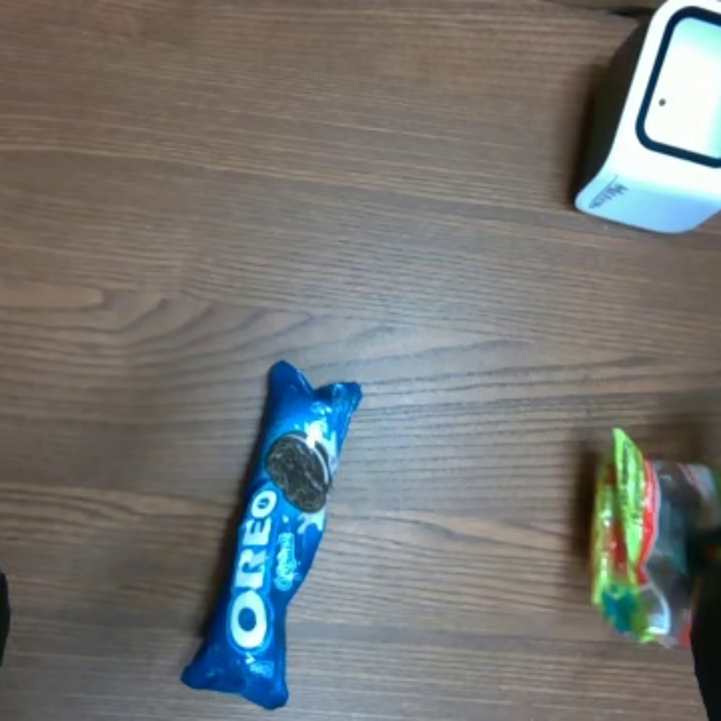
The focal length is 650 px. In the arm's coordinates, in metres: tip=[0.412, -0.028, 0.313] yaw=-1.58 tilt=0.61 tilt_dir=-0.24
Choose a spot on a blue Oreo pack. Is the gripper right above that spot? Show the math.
Blue Oreo pack: at (239, 663)
Spot straight below the gripper: (261, 485)
Gap right in the picture ≈ -0.010 m
Gap up in the picture ≈ -0.098 m
Picture right, in the arm's axes = (cos(yaw), sin(yaw)) = (cos(-1.58), sin(-1.58)) = (-0.009, -1.000)
Picture up, in the arm's axes = (-sin(yaw), cos(yaw)) = (1.000, -0.009)
Move = gap right · picture right + gap up · picture up = -0.010 · (-0.009, -1.000) + (-0.098) · (1.000, -0.009) = (-0.098, 0.011) m
New position = tip + move = (0.412, -0.028) + (-0.098, 0.011) = (0.314, -0.017) m
Distance to move = √((-0.098)² + 0.011²) = 0.099 m
Lined up (within 0.02 m)? 0.099 ≥ 0.02, so no
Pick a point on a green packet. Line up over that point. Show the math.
Green packet: at (665, 499)
Spot straight below the gripper: (261, 485)
Gap right in the picture ≈ 0.242 m
Gap up in the picture ≈ -0.009 m
Picture right, in the arm's axes = (cos(yaw), sin(yaw)) = (cos(-1.58), sin(-1.58)) = (-0.009, -1.000)
Picture up, in the arm's axes = (-sin(yaw), cos(yaw)) = (1.000, -0.009)
Move = gap right · picture right + gap up · picture up = 0.242 · (-0.009, -1.000) + (-0.009) · (1.000, -0.009) = (-0.011, -0.242) m
New position = tip + move = (0.412, -0.028) + (-0.011, -0.242) = (0.401, -0.270) m
Distance to move = √((-0.011)² + (-0.242)²) = 0.242 m
Already lined up (within 0.02 m)? 0.242 ≥ 0.02, so no
